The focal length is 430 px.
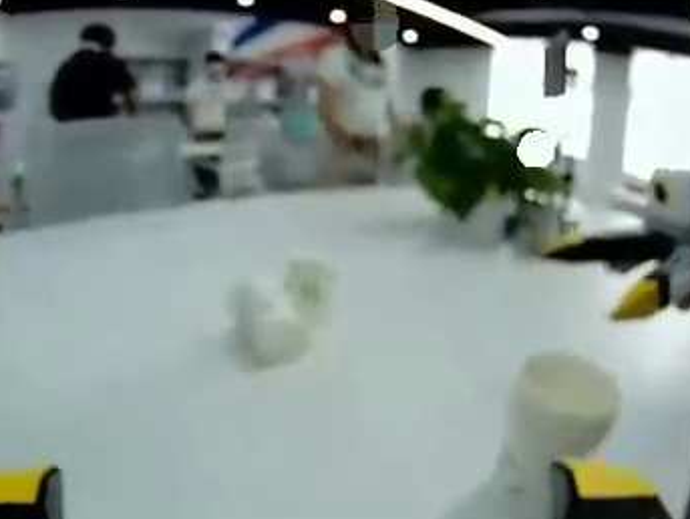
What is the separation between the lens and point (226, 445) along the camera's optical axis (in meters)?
0.30

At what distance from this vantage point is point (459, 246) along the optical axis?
893 mm

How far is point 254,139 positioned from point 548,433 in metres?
2.82

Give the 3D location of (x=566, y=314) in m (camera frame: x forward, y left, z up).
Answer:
(0.594, -0.342, -0.078)

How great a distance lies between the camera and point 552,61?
6.516ft

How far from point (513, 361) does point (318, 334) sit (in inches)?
9.05

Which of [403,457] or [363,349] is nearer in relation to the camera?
[403,457]

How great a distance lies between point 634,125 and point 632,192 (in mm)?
2061

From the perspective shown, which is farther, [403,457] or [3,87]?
[3,87]

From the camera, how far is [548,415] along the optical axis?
214 mm

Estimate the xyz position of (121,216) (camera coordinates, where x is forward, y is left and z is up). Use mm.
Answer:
(974, 557, 116)

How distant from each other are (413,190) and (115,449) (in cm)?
143.7

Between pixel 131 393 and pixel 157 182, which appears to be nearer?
pixel 131 393

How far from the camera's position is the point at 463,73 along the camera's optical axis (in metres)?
6.06

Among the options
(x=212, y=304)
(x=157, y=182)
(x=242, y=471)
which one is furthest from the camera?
(x=157, y=182)

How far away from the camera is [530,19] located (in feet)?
14.77

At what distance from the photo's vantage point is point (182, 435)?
0.30 meters

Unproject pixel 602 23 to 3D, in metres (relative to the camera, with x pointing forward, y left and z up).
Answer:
(3.765, -3.056, 2.752)

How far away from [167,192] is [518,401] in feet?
3.57

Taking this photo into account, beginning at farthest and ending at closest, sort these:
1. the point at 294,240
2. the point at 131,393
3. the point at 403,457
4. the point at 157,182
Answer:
the point at 157,182 > the point at 294,240 > the point at 131,393 > the point at 403,457

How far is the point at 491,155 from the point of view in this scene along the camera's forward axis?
2.651 feet

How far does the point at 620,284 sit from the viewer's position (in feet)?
2.50

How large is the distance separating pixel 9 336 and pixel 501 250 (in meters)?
0.91
